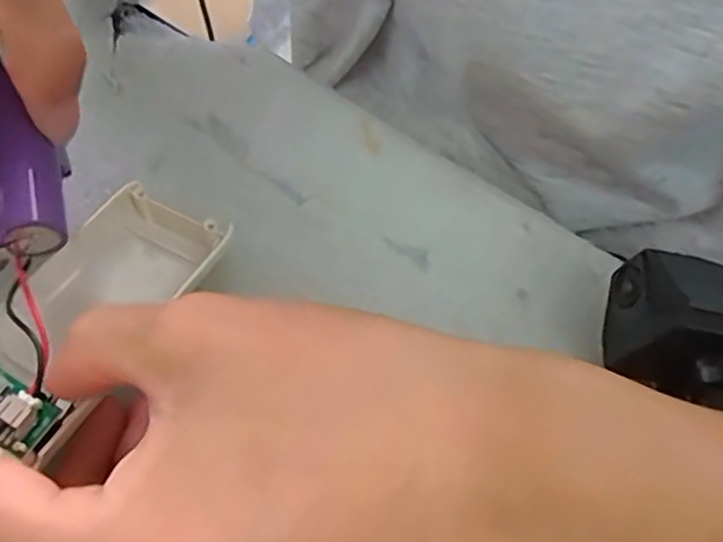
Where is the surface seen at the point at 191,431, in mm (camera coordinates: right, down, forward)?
(-31, 29, 112)

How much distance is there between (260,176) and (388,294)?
6.1 cm

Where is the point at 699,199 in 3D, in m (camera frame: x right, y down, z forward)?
(0.106, -0.023, 0.220)

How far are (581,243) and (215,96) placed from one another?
0.452 ft

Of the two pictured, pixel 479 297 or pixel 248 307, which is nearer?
pixel 248 307

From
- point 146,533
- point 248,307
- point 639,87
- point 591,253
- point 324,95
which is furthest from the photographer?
point 324,95

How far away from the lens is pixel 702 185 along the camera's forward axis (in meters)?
0.217

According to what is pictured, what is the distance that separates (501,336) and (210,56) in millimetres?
151

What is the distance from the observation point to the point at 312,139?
22.5 cm

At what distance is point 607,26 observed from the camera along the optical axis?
185mm

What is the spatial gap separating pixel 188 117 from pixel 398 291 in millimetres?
102

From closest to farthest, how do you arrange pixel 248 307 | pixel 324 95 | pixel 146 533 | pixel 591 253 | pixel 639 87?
pixel 146 533
pixel 248 307
pixel 639 87
pixel 591 253
pixel 324 95

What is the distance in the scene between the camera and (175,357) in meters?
0.122

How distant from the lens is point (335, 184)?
0.217 m

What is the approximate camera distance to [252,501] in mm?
105

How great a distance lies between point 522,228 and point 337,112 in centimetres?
7.6

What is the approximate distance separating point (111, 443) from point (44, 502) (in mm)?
56

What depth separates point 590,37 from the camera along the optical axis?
0.617ft

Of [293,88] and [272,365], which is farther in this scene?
[293,88]

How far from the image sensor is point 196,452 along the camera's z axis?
0.109 m

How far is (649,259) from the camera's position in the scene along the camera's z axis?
0.175 metres

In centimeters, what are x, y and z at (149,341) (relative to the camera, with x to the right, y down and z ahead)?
(-4.4, 1.4, 12.6)
